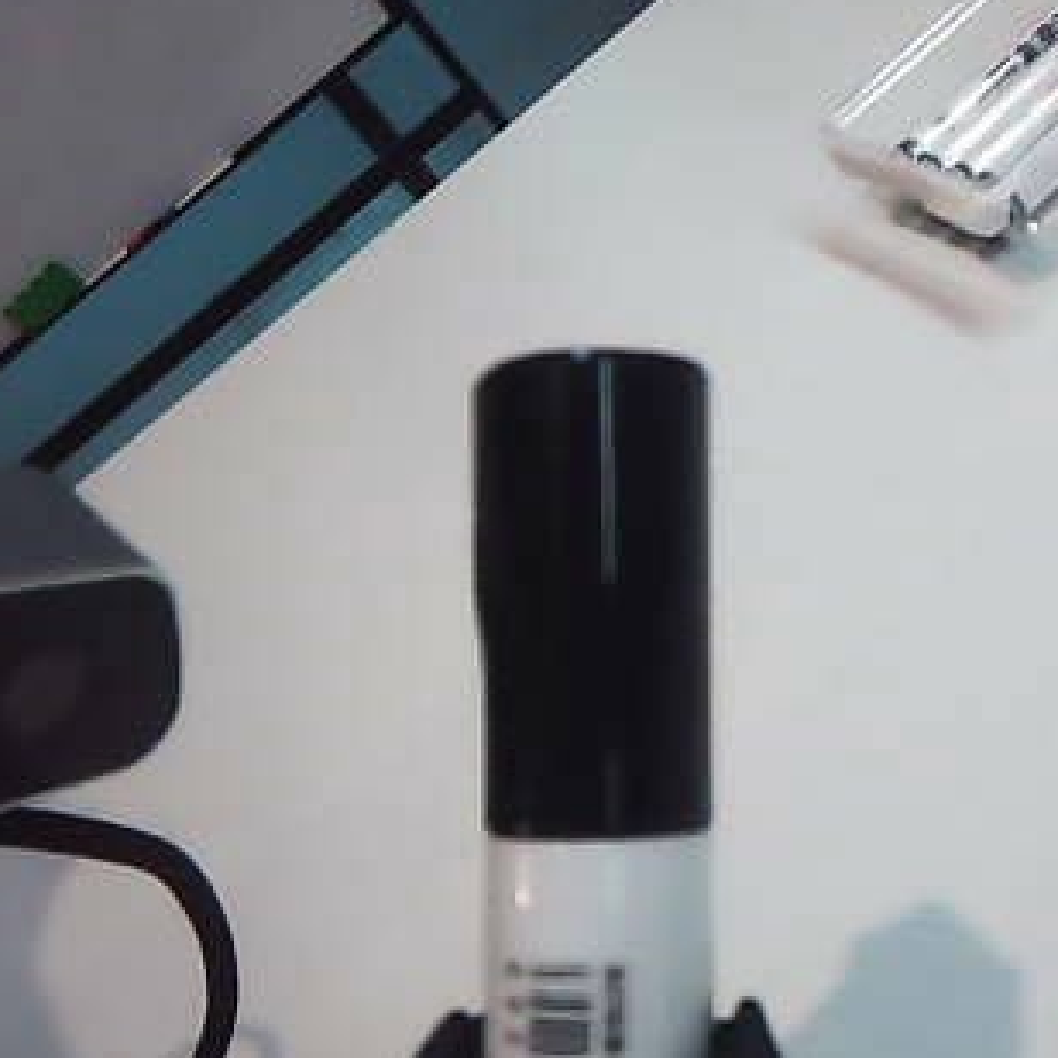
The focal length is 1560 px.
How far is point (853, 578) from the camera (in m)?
0.35
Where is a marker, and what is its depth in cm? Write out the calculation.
Location: (585, 437)
Edge pixels: (488, 825), (704, 823)
Size in the image = sqrt((704 - 488)**2 + (825 - 823)**2) = 216 px
Actual size ~ 1.4 cm
Distance from the camera = focal length * actual size / size in the image = 1560 * 1.4 / 216 = 10.1 cm
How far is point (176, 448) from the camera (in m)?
0.66
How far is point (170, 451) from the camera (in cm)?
65.8
